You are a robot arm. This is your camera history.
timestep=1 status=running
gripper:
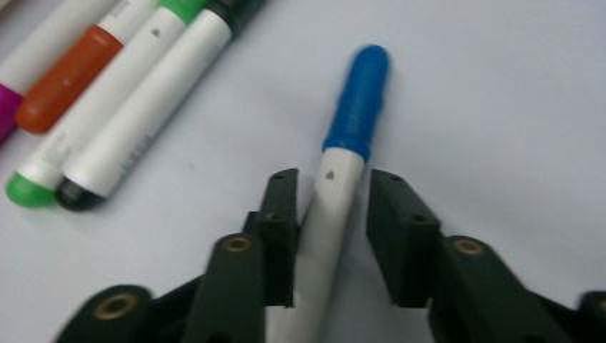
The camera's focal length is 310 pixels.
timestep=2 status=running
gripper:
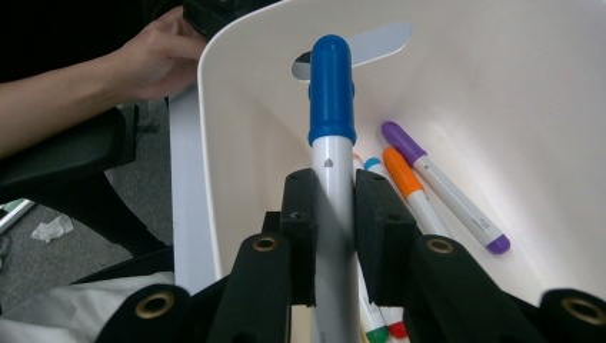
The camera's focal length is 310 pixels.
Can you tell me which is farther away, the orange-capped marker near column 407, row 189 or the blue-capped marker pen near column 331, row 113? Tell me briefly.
Looks like the orange-capped marker.
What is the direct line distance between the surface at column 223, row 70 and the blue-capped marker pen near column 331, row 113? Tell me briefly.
91 millimeters
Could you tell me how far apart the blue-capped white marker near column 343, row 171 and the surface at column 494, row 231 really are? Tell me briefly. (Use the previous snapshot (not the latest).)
It comes to 58 millimeters.
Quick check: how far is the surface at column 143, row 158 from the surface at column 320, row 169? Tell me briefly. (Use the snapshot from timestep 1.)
Best guess: 70 millimeters.
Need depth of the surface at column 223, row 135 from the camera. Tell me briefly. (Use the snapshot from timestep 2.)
Around 159 millimeters.
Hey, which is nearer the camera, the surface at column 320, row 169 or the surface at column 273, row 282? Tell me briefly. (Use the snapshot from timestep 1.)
Pretty sure it's the surface at column 273, row 282.
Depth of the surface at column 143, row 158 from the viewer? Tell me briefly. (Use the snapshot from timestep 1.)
Somewhere near 121 millimeters.
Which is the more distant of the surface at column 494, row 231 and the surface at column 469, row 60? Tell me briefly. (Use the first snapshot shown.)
the surface at column 469, row 60
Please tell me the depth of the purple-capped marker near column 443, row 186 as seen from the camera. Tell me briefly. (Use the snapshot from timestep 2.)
Depth: 241 millimeters.
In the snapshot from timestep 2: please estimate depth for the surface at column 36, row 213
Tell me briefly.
The camera is 1181 millimeters from the surface at column 36, row 213.
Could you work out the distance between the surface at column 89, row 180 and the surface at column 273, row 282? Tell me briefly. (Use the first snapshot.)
Around 79 millimeters, point to point.
